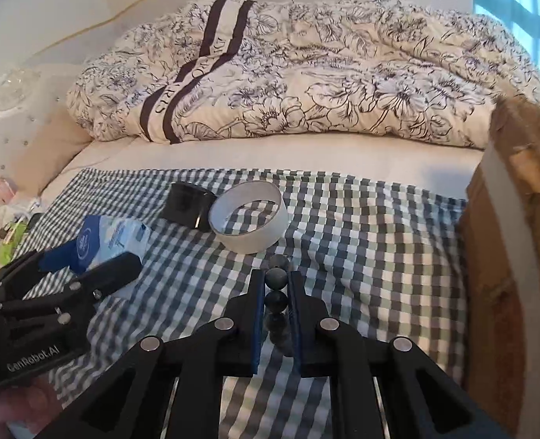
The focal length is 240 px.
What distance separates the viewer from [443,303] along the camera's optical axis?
0.515 ft

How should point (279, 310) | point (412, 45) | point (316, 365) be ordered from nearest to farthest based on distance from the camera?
point (316, 365) → point (279, 310) → point (412, 45)

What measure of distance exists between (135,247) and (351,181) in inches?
9.05

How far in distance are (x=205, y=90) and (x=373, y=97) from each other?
357mm

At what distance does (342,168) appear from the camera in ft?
1.021

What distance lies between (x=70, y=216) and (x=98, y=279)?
0.422 m

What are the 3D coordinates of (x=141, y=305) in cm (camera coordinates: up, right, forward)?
(-9.3, -13.8, 22.1)

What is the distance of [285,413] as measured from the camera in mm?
137

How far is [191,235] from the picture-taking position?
0.282 metres

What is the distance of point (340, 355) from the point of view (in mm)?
60

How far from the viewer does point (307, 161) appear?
340mm

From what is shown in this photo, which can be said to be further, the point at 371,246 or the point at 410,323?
the point at 371,246

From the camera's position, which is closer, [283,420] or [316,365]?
[316,365]

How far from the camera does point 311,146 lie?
365 millimetres

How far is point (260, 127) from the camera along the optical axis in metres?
0.395

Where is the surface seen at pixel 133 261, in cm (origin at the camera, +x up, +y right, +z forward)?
(-2.6, -8.3, 12.9)

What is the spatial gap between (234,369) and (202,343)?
1.3cm
